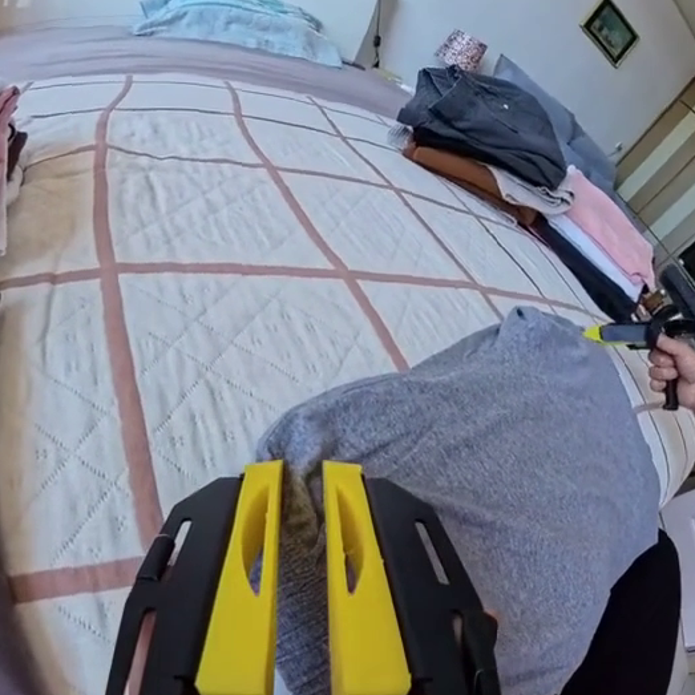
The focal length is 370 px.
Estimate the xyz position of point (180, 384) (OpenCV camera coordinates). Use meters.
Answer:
(-0.108, 0.020, 0.228)

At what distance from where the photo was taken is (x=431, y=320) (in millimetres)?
404

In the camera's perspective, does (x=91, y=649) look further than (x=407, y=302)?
No

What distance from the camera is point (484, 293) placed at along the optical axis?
20.49 inches

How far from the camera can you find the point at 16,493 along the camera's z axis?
0.138 meters

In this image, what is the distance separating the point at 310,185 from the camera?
508mm

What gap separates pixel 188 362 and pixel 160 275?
0.095 metres

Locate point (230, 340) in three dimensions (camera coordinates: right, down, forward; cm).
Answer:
(-8.5, -0.7, 27.1)

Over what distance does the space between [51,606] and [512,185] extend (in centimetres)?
102.3

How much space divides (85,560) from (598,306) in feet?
3.614

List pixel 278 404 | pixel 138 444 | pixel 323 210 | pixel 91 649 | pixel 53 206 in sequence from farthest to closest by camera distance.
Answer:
pixel 323 210 → pixel 53 206 → pixel 278 404 → pixel 138 444 → pixel 91 649

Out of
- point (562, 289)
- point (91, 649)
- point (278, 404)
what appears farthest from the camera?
point (562, 289)

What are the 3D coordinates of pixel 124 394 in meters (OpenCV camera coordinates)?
(-0.137, 0.022, 0.206)

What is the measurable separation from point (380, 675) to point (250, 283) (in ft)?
1.013

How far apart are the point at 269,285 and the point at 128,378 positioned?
0.504 ft

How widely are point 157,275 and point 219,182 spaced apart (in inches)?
7.75

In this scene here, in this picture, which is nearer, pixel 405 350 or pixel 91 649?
pixel 91 649

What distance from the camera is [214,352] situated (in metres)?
0.257

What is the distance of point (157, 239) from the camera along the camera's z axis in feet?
1.038

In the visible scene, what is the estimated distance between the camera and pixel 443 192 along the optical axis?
2.513 ft

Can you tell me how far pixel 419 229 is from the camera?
0.561 m

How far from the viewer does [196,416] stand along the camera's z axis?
21.7cm

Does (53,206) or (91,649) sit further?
(53,206)
